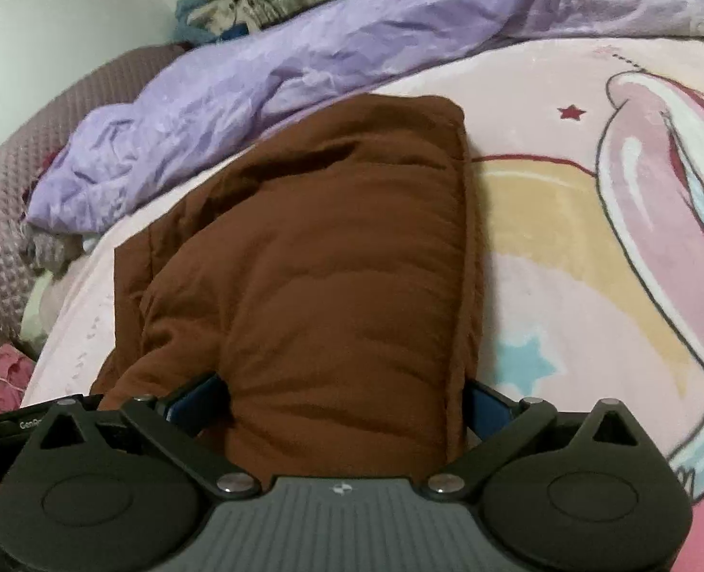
Estimate the true distance between the spot at pixel (627,300) and the spot at pixel (278,490).
1. 305 mm
2. 169 mm
2.
Work out how far the spot at pixel (383,69) is from the camera's viewpoint.
1. 448 mm
2. 122 mm
3. 234 mm
4. 856 mm
1.
How much distance separates the camera from the spot at pixel (278,490)?
1. 27 mm
2. 106 mm
3. 210 mm
4. 53 mm
4.
Tell me how far it is between the spot at pixel (383,69) and the spot at pixel (124,220).
1. 597 mm
2. 841 mm
1.
Along the camera's viewing axis, how much farther is the spot at pixel (185,178) than the spot at pixel (627,300)?
1. 447 mm
2. 254 mm
1.
When you look at this picture and think about how far things are from the camera, which would you say is nearer, the spot at pixel (302,108) or the spot at pixel (126,72)?
1. the spot at pixel (126,72)
2. the spot at pixel (302,108)
2.
